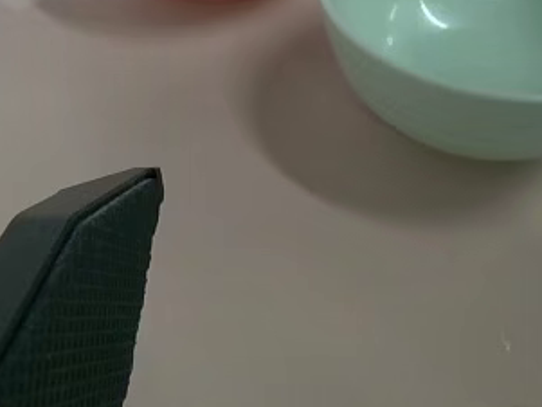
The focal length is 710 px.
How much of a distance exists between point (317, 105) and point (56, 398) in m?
0.218

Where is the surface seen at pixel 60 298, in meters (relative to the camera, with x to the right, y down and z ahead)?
(-0.020, 0.009, 0.071)

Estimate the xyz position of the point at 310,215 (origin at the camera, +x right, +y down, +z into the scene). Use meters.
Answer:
(0.014, 0.004, 0.242)

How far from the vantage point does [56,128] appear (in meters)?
0.279

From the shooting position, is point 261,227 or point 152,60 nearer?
point 261,227

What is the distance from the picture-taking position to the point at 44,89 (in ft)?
0.968

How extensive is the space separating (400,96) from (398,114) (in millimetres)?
12

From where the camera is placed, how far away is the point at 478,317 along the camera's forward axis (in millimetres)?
214

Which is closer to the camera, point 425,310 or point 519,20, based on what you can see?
point 425,310

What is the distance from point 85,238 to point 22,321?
0.52 inches

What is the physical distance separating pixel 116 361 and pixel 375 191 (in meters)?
0.172

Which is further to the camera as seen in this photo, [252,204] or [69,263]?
[252,204]

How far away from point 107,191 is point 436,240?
16.4 centimetres

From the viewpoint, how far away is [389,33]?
0.278 meters

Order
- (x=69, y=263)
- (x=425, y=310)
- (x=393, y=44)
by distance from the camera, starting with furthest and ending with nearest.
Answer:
1. (x=393, y=44)
2. (x=425, y=310)
3. (x=69, y=263)

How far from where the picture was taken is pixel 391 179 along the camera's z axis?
0.251m

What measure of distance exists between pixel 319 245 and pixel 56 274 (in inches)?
6.59

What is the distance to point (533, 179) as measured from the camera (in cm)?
24.6

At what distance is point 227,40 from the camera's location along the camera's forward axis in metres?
0.308

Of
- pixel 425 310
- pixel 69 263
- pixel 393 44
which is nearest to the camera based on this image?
pixel 69 263

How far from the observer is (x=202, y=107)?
0.281m

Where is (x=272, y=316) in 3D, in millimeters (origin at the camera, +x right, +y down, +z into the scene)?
(1, 33, 219)

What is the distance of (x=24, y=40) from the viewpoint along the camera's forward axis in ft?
1.044
